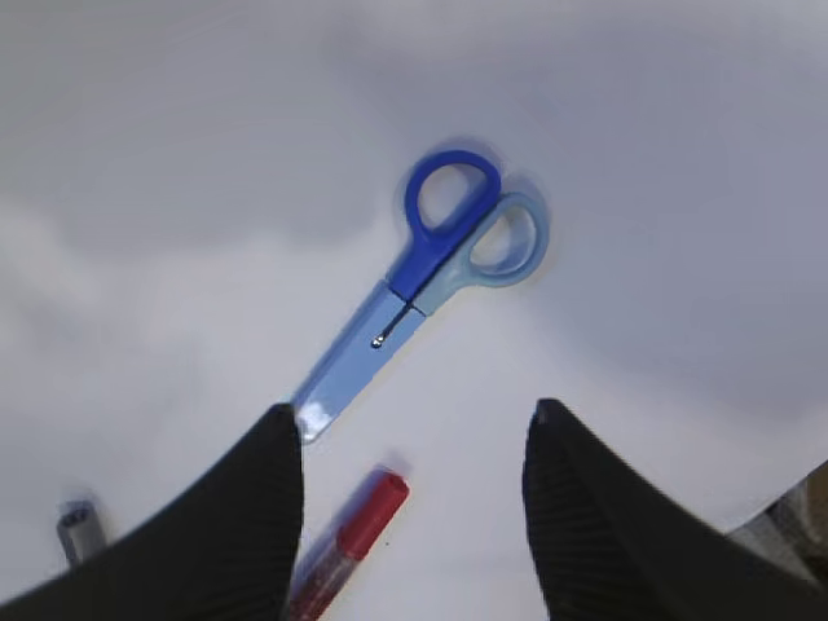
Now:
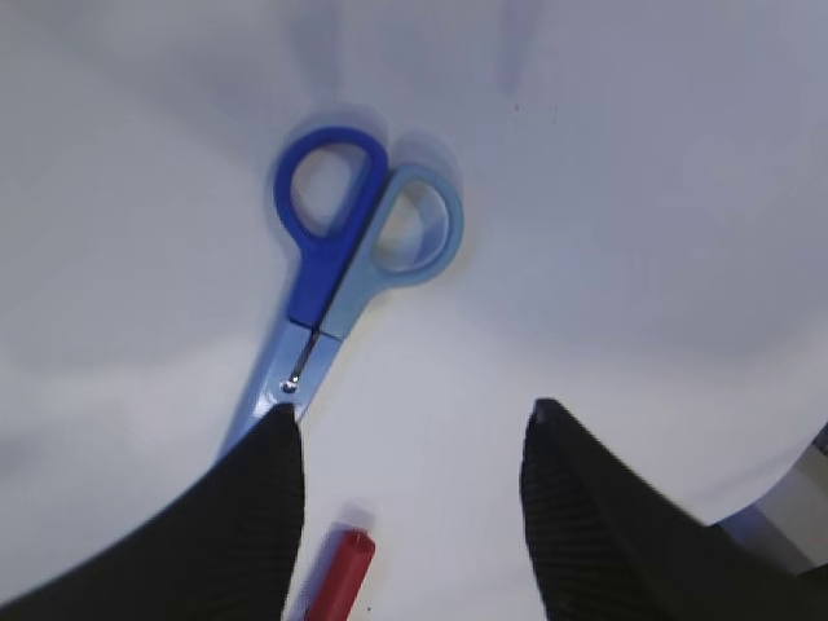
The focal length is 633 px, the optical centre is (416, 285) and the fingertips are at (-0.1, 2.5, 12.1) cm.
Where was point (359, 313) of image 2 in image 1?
[446, 299]
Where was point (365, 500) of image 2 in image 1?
[408, 450]
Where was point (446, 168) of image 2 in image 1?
[543, 202]
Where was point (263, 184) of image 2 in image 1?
[398, 181]
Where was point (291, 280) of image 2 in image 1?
[398, 259]
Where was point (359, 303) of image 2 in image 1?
[448, 291]
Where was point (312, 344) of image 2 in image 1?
[403, 314]
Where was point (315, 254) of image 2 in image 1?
[424, 243]
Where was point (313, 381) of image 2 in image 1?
[395, 343]
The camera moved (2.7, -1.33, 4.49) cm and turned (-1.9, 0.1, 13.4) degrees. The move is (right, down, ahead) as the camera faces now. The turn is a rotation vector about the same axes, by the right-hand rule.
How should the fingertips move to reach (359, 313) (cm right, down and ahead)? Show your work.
In image 1: (446, 299)
Lens distortion: small
Without the rotation = (446, 299) rotated by (1.9, -0.1, -13.4) degrees = (445, 271)
Disparity in x = 445 - 359 = 86 px
Pixels from centre = 445 - 416 = 29 px
Depth = (focal length * move right - pixels from centre * move ahead) / disparity = (633 * 2.7 - 29 * 4.49) / 86 = (1709.1 - 130.21) / 86 = 1578.89 / 86 = 18.4 cm
Right of the camera = (x - centre x) * depth / focal length = (359 - 416) * 18.4 / 633 = -1.7 cm
Down from the camera = (y - centre y) * depth / focal length = (313 - 285) * 18.4 / 633 = 0.8 cm
Offset = (right, down, depth) - fingertips = (-1.7, 0.8, 18.4) - (-0.1, 2.5, 12.1) = (-1.6, -1.7, 6.3) cm
Would the fingertips close on that exact spot? no
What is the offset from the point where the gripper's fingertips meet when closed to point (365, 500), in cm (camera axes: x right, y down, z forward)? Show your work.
In image 1: (408, 450)
Lens distortion: small
Without the rotation = (408, 450) rotated by (1.9, -0.1, -13.4) degrees = (443, 425)
Disparity in x = 443 - 365 = 78 px
Pixels from centre = 443 - 416 = 27 px
Depth = (focal length * move right - pixels from centre * move ahead) / disparity = (633 * 2.7 - 27 * 4.49) / 78 = (1709.1 - 121.23) / 78 = 1587.87 / 78 = 20.4 cm
Right of the camera = (x - centre x) * depth / focal length = (365 - 416) * 20.4 / 633 = -1.6 cm
Down from the camera = (y - centre y) * depth / focal length = (500 - 285) * 20.4 / 633 = 6.9 cm
Offset = (right, down, depth) - fingertips = (-1.6, 6.9, 20.4) - (-0.1, 2.5, 12.1) = (-1.5, 4.4, 8.3) cm
Would the fingertips close on that exact spot? no
